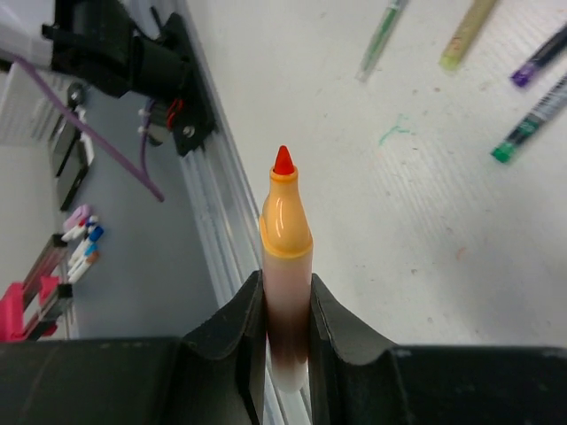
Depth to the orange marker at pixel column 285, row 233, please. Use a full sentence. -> Relative to the camera, the orange marker at pixel column 285, row 233 sits at a depth of 9.2 centimetres.
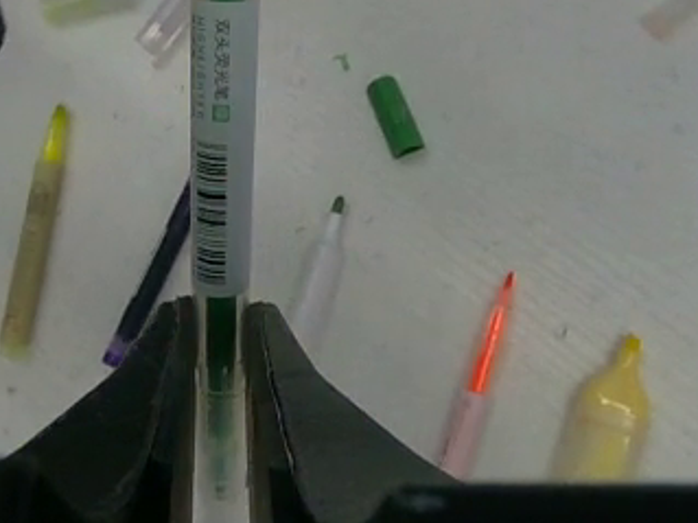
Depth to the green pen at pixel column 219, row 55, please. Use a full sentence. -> Relative to the camera, the green pen at pixel column 219, row 55 sits at a depth of 11.6 centimetres.
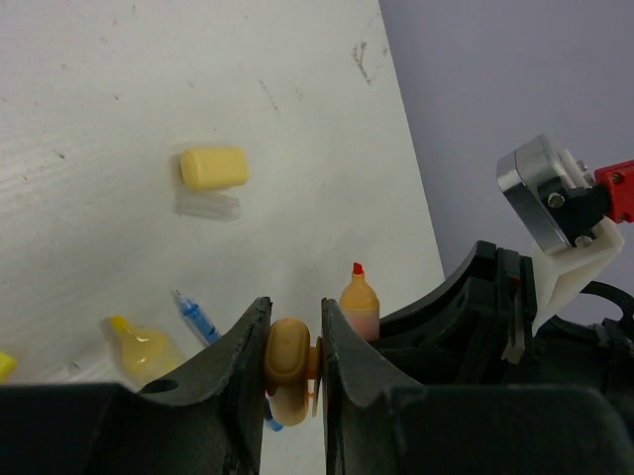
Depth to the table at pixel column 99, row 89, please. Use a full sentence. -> Relative to the camera, the table at pixel column 99, row 89 sits at a depth of 18.5 centimetres.
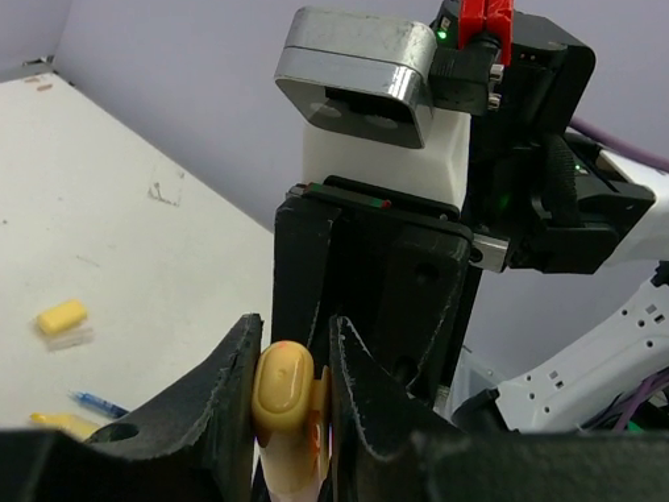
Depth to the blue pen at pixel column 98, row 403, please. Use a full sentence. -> Relative to the camera, the blue pen at pixel column 98, row 403 sits at a depth of 44.5 centimetres.
